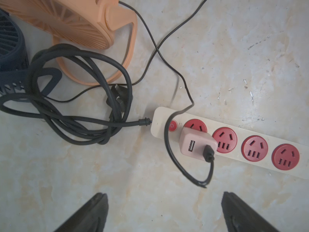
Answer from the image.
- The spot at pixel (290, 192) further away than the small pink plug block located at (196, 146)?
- yes
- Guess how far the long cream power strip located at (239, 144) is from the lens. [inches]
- About 7.2 inches from the camera.
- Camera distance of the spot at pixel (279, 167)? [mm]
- 176 millimetres, roughly.
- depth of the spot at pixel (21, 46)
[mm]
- Its depth is about 190 millimetres.
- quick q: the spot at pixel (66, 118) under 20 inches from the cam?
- yes
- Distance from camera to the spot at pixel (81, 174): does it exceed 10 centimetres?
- yes
